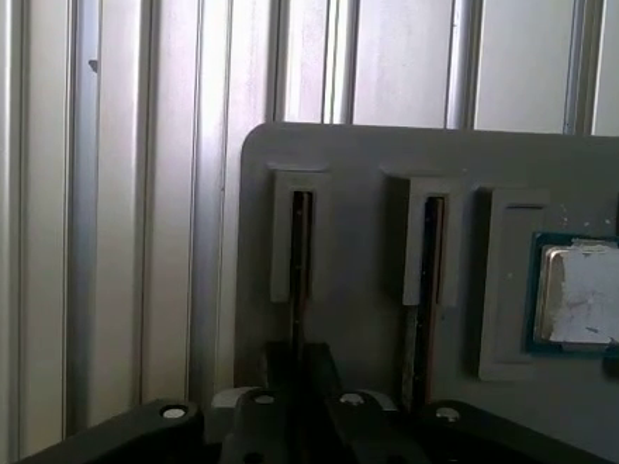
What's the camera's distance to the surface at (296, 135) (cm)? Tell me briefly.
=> The surface at (296, 135) has a depth from the camera of 16.6 centimetres.
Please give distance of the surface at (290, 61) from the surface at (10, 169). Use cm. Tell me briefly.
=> The distance from the surface at (290, 61) to the surface at (10, 169) is 9.4 centimetres.
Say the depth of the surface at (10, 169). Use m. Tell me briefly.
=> The distance from the camera to the surface at (10, 169) is 0.165 metres.
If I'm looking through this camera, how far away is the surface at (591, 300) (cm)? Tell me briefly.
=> The distance between the lens and the surface at (591, 300) is 17.2 centimetres.
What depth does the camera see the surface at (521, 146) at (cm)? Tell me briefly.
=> The surface at (521, 146) appears at a camera distance of 17.5 centimetres.
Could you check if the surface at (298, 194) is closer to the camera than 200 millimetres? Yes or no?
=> yes
